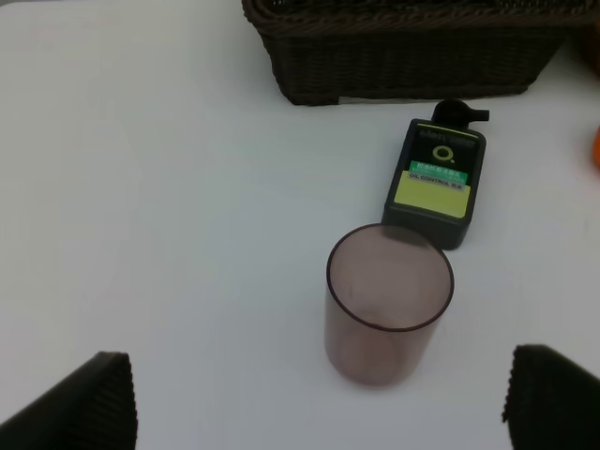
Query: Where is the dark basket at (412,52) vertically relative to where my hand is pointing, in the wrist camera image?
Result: Up by 24 mm.
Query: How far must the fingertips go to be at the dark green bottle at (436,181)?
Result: 332 mm.
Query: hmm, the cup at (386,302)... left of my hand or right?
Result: Right.
